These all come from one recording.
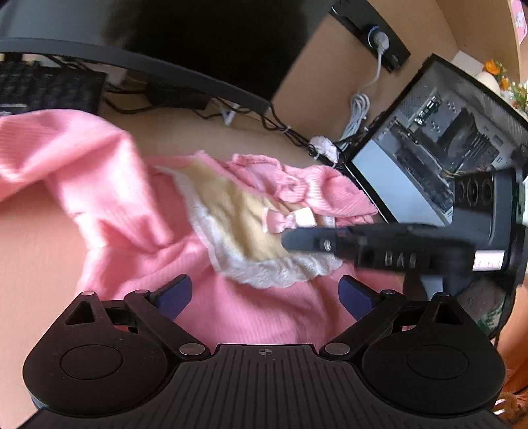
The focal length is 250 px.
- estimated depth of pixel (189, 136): 12.6 in.
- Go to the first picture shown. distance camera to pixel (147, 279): 6.3 in.
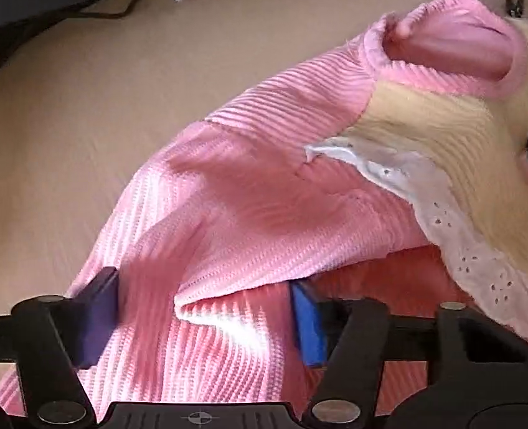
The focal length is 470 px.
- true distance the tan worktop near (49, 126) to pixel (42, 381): 7.2 in.
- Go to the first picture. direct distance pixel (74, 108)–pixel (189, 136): 6.8 in.
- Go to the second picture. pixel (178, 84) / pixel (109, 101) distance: 1.5 in.
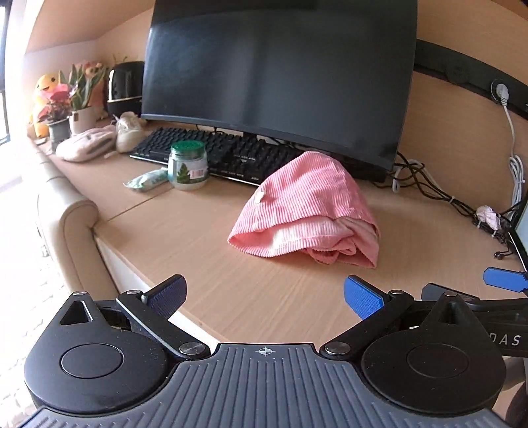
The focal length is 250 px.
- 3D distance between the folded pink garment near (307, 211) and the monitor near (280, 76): 11.5 in.
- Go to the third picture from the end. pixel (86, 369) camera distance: 1.6 in.
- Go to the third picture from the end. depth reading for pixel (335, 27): 15.1 in.
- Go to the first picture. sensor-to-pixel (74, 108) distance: 6.6 in.
